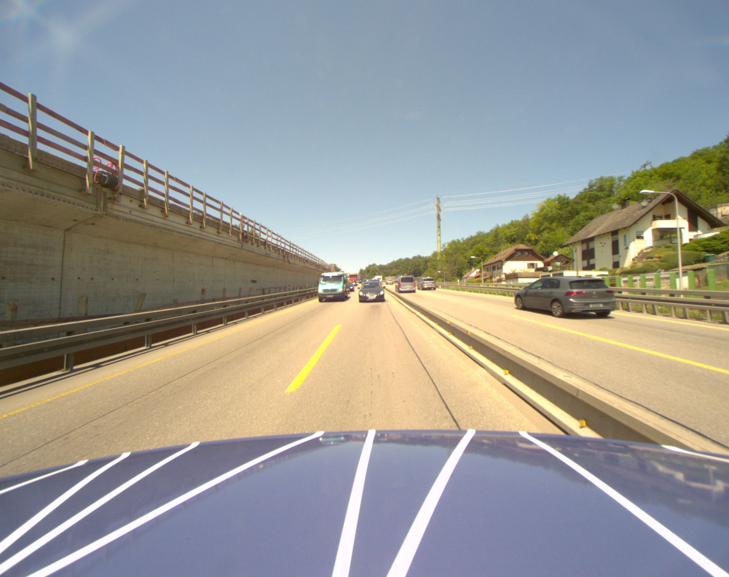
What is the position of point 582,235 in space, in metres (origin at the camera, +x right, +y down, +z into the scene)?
(36.93, -8.93, 48.69)

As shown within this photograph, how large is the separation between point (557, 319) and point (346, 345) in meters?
8.17

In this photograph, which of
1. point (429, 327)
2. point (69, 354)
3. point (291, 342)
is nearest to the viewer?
point (69, 354)

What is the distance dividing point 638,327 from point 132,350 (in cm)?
1459

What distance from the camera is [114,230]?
1002 cm

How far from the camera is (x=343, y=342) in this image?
8.02 m

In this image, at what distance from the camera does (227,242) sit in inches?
675

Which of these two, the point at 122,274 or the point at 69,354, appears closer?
the point at 69,354

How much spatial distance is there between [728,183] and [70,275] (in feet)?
329

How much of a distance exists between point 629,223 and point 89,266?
53.8 meters

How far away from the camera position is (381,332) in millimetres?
9155

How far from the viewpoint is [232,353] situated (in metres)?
7.41

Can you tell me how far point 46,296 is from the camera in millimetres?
8613

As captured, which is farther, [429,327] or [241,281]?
[241,281]

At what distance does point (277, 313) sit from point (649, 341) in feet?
48.6

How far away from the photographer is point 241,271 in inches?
843

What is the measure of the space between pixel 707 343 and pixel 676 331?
1637 mm

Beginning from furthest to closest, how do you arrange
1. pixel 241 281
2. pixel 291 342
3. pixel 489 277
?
1. pixel 489 277
2. pixel 241 281
3. pixel 291 342

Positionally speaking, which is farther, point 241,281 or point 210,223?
point 241,281

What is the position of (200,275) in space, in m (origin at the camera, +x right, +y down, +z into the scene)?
(-8.91, -0.73, 16.26)

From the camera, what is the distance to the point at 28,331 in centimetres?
685

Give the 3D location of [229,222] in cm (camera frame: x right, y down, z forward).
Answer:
(-768, -375, 1691)

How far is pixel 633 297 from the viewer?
317 inches
